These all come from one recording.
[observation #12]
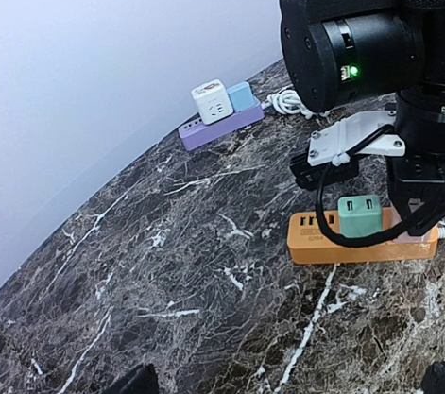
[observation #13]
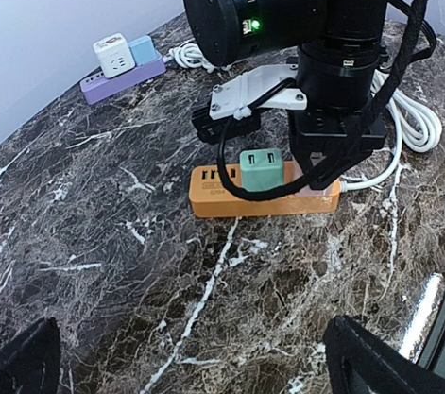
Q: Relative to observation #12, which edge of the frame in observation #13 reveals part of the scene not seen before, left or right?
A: right
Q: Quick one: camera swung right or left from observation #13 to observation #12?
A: left
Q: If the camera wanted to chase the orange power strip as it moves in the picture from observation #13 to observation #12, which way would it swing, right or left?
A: right
